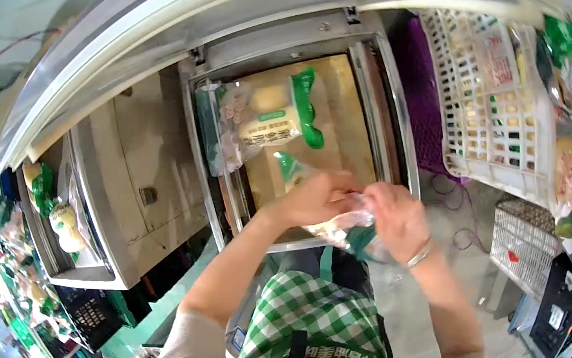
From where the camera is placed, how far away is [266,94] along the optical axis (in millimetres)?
495

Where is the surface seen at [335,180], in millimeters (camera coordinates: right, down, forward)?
(67, 2, 325)

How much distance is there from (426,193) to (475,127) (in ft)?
2.399

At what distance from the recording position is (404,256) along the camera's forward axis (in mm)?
270

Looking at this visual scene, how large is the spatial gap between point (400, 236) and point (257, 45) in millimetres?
416

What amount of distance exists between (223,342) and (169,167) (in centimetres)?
42.5

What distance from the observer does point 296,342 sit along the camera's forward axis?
1.281 feet

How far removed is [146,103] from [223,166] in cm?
26.2

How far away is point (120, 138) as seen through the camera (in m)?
0.399

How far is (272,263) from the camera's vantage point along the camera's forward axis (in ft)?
3.747

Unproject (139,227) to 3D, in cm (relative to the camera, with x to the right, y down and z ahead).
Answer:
(-28.7, 9.2, 40.3)

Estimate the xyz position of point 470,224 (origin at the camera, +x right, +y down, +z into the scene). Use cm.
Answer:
(99.6, 23.2, 100.5)

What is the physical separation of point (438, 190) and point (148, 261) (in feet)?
3.785

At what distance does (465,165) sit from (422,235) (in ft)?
0.702

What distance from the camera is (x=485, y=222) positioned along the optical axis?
1.009m

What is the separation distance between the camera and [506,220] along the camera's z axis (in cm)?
87.0

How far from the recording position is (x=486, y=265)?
3.399 feet

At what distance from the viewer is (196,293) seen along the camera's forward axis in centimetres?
28.4
